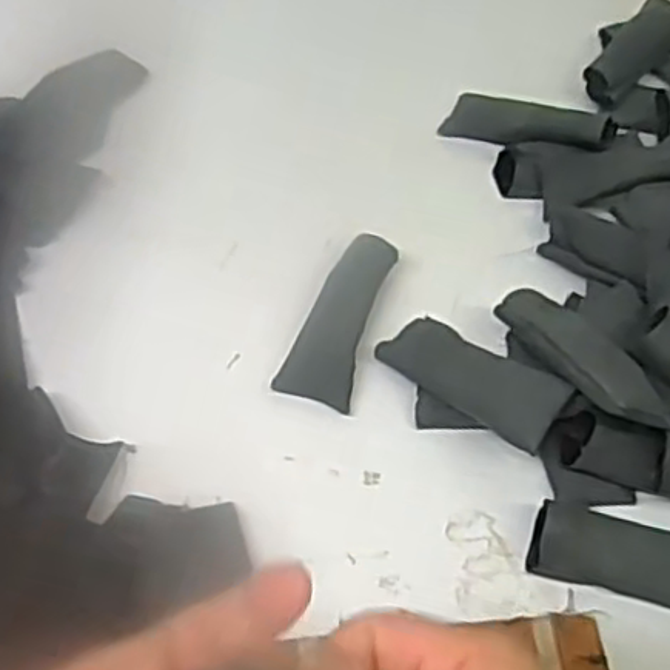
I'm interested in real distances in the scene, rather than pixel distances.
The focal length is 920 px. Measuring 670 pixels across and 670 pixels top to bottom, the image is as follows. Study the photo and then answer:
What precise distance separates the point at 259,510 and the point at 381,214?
218mm

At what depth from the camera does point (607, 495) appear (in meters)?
0.482

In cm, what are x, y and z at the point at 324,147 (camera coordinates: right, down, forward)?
(-0.8, -12.7, 62.9)

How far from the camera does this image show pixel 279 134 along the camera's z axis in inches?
24.86

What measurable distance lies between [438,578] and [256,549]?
0.090 meters

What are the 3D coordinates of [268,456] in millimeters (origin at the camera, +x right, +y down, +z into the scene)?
(-35, 64, 483)

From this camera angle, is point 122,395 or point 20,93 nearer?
point 122,395

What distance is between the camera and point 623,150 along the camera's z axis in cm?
57.4

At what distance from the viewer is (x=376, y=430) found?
49.2cm

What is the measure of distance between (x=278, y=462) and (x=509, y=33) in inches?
16.36

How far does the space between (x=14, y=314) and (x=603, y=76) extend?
404 millimetres

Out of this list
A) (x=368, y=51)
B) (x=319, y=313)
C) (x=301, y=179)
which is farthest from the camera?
(x=368, y=51)

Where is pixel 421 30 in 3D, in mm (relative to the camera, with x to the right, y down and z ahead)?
(65, -232, 716)

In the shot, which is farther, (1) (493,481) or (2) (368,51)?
(2) (368,51)

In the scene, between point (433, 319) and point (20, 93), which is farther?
point (20, 93)

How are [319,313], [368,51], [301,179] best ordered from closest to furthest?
[319,313] → [301,179] → [368,51]

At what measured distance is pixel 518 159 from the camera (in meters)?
0.590

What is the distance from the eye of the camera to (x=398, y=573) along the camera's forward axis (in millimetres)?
450

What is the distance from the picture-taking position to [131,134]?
1.986 feet

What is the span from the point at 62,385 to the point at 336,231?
0.638 feet

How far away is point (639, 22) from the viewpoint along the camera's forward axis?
0.653 m

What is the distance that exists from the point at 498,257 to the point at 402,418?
5.15 inches

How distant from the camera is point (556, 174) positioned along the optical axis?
58.7 centimetres
